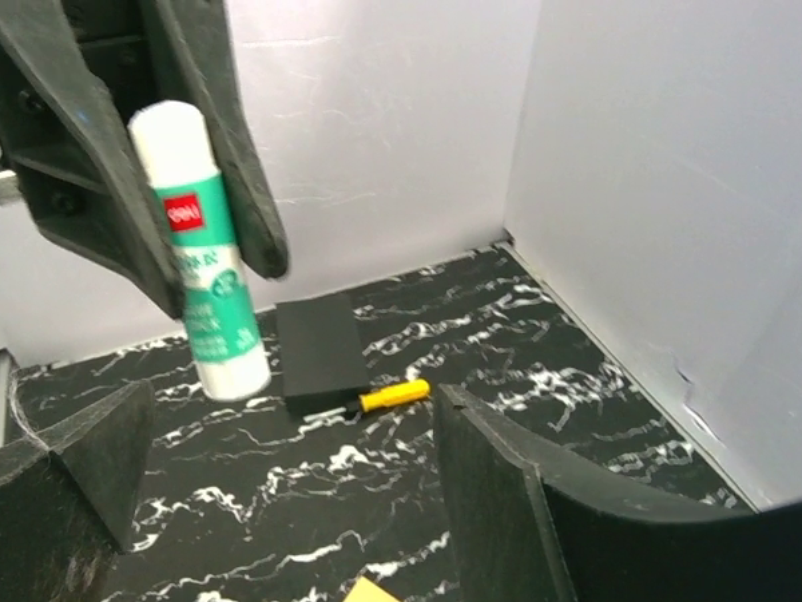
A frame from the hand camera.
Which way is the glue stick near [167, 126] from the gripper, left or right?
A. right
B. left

B. left

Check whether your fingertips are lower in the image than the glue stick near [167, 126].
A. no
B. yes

B. yes

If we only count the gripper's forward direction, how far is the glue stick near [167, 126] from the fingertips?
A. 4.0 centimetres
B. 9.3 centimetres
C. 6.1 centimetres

A. 4.0 centimetres

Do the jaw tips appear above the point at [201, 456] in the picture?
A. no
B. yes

B. yes

